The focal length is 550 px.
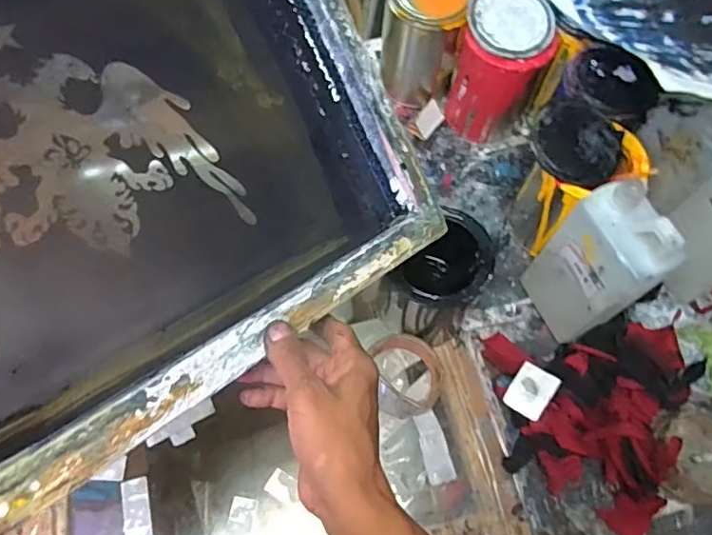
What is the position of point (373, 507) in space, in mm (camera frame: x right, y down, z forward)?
(10, 138, 313)

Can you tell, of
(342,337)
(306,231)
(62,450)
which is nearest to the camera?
(62,450)

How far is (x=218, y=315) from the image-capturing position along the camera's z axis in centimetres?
39.3

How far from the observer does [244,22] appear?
1.503 ft

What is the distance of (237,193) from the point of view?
0.423 metres

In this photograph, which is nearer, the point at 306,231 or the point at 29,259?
the point at 29,259

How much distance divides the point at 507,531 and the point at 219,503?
11.95 inches

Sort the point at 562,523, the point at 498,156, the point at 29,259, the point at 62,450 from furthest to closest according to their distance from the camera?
1. the point at 498,156
2. the point at 562,523
3. the point at 29,259
4. the point at 62,450

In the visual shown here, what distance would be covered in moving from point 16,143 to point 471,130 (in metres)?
0.562

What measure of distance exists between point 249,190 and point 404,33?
392 mm

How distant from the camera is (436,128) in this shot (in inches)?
30.16

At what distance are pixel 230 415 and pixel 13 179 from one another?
35.5 cm

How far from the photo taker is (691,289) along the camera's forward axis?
2.159ft

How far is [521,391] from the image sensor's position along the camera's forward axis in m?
0.604

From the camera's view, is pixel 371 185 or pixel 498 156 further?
pixel 498 156

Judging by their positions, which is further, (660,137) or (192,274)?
(660,137)

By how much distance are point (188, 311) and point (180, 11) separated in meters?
0.235

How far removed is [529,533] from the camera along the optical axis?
568mm

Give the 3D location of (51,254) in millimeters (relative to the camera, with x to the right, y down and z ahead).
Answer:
(-193, -8, 342)

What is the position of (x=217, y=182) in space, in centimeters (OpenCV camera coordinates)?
(-10.6, -6.5, 41.5)

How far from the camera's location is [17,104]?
345mm

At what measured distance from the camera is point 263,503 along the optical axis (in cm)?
56.9

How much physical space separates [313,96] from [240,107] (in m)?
0.070
